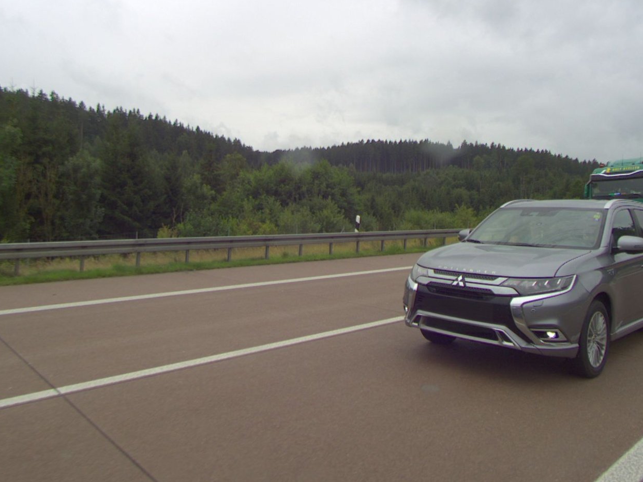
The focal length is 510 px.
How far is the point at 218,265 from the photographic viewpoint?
13.0 metres

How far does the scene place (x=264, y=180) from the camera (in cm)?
4017

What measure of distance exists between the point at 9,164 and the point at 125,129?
1817cm

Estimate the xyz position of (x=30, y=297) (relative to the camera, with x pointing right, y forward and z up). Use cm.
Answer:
(-476, 818, -90)

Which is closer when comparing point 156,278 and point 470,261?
point 470,261

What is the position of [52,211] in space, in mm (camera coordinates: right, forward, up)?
(-22863, 42174, 2377)

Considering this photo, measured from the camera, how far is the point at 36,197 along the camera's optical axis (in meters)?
42.2

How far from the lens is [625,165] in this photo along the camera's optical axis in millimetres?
22366

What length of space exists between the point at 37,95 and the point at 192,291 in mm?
42629

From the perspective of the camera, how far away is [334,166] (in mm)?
44523

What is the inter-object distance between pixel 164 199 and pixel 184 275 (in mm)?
46820

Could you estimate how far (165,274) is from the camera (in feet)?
36.6

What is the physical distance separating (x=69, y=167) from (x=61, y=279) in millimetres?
33484

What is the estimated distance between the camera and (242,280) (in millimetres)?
10569

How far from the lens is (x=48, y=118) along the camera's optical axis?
4245 cm

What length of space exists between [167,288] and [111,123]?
47501mm

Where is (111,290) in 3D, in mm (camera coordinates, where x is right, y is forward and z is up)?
(-3736, 8981, -846)

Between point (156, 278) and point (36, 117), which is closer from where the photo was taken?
point (156, 278)

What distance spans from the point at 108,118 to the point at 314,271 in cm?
4665

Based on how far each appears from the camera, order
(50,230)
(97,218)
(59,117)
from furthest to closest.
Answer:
1. (59,117)
2. (97,218)
3. (50,230)

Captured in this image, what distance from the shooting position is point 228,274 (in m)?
11.5

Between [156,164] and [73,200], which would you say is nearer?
[73,200]

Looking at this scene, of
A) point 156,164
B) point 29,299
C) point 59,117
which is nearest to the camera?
point 29,299
